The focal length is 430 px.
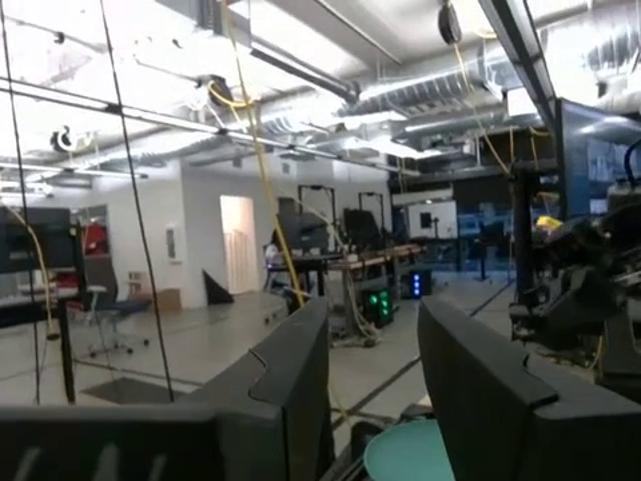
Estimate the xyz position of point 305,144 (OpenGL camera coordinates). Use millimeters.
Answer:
(-205, 1310, -5978)

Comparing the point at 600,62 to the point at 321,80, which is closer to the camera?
the point at 600,62

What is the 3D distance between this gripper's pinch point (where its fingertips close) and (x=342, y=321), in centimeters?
528.9

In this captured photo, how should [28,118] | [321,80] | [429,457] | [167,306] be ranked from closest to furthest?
[429,457] < [321,80] < [28,118] < [167,306]

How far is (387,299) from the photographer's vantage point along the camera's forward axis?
5478 millimetres

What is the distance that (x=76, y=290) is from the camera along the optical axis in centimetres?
270.0

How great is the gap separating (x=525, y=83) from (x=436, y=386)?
3.775 metres

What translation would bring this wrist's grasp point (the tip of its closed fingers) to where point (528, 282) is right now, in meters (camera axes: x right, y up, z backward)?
(0.590, -0.103, -1.120)

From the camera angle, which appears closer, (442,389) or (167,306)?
(442,389)

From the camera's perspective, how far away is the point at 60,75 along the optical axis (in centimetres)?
391.5

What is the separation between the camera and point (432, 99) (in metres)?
4.603

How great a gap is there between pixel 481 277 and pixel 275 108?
11.219 feet

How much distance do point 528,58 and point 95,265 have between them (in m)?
5.061

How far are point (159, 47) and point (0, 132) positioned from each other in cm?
234.0

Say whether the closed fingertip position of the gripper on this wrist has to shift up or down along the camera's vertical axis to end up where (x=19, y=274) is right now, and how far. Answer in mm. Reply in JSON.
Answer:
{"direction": "down", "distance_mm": 183}

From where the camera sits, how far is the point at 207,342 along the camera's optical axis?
16.438 ft

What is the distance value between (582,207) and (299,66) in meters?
3.342

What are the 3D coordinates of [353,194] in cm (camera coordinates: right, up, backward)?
(48.3, 67.0, -631.9)

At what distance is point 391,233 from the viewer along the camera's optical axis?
20.185 ft

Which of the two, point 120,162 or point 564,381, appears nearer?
point 564,381

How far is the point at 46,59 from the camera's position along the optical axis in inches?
148.15

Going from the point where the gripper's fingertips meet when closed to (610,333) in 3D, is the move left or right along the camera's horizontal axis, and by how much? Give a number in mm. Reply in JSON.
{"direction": "right", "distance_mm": 448}

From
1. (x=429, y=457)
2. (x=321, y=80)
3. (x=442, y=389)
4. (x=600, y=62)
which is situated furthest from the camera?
(x=321, y=80)

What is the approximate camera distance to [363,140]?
227.83 inches

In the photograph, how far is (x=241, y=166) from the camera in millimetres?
6804

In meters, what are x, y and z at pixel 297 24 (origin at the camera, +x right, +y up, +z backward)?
(-0.194, 1.813, -3.651)

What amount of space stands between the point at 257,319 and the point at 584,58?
455.2 centimetres
